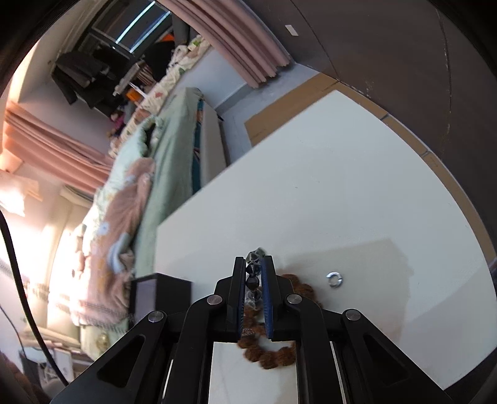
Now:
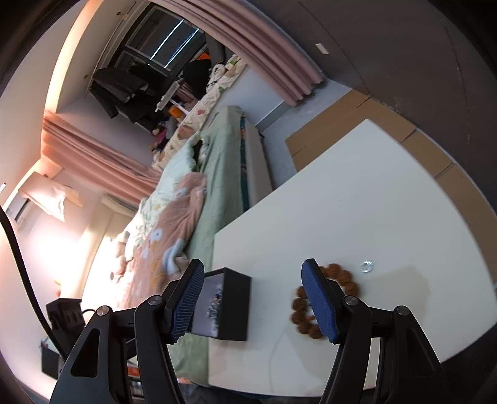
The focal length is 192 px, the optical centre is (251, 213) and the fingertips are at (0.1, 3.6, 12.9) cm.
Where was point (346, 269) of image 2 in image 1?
[308, 283]
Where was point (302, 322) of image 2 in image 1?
[252, 346]
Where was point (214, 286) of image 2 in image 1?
[148, 293]
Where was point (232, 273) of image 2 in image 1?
[166, 279]
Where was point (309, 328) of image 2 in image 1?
[261, 354]
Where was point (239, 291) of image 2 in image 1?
[175, 299]
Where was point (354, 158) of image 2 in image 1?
[315, 135]
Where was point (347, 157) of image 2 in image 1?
[305, 133]
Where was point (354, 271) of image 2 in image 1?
[318, 284]
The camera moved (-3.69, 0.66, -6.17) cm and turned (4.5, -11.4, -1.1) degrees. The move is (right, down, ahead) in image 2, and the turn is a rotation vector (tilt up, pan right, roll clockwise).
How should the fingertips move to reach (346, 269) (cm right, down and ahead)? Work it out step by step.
Match in image 1: (308, 283)
Lens distortion: too large to triangulate
Depth ≈ 20.3 cm
Right of the camera ≈ 11.4 cm
Down from the camera ≈ 6.7 cm
Offset = (right, down, depth) − fingertips = (11.4, 6.7, 20.3) − (0.1, 3.6, 12.9) = (11.3, 3.1, 7.4) cm
Between the fingers? no
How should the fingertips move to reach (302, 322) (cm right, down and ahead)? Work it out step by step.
Match in image 1: (252, 346)
Lens distortion: too large to triangulate
Depth ≈ 19.9 cm
Right of the camera ≈ 6.2 cm
Down from the camera ≈ 13.1 cm
Offset = (right, down, depth) − fingertips = (6.2, 13.1, 19.9) − (0.1, 3.6, 12.9) = (6.1, 9.5, 7.0) cm
Between the fingers? no
